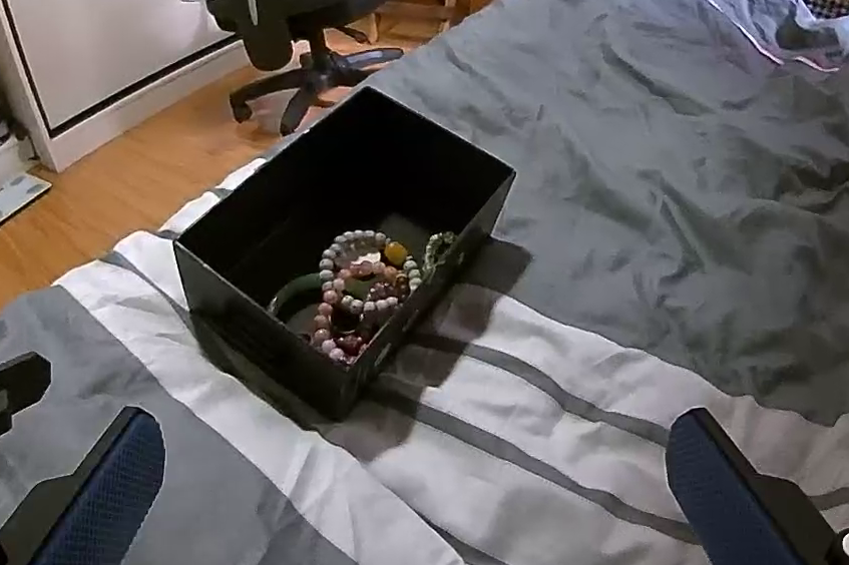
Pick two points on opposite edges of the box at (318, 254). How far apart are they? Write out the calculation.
True span: about 18.9 cm
Edges: (235, 359), (426, 120)
Span in the image = sqrt((426 - 235)^2 + (359 - 120)^2) = 306 px
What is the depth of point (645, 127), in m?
0.490
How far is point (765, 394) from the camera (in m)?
0.295
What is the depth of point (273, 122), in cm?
185.4
